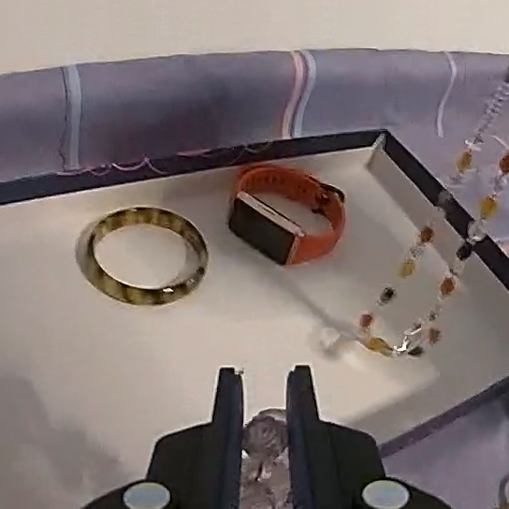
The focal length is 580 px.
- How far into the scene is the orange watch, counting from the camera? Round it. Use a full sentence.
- The range from the camera to the orange watch is 0.30 m.
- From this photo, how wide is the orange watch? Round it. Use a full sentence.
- The true width of the orange watch is 0.06 m.
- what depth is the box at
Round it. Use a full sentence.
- Measured from the camera, the box is 0.23 m away.
